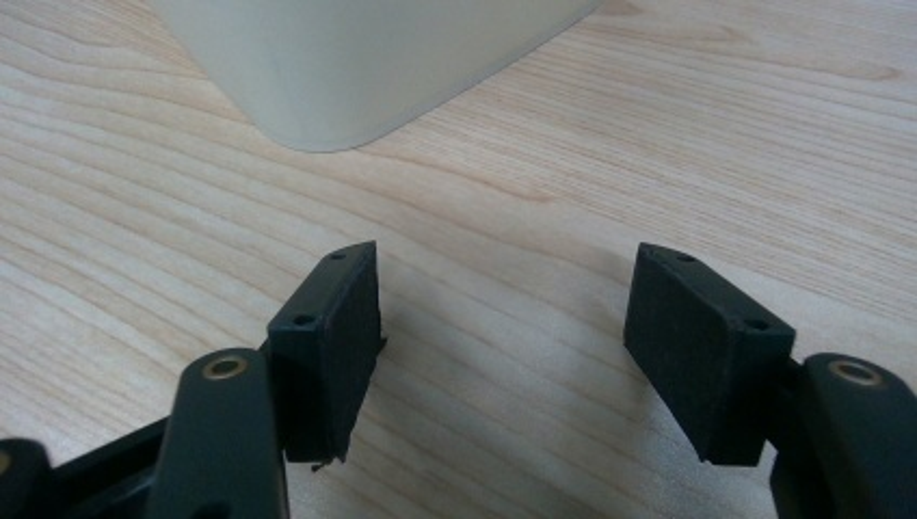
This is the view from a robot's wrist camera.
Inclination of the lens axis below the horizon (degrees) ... 60
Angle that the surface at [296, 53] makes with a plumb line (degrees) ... 2
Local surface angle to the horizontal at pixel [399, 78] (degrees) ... 90
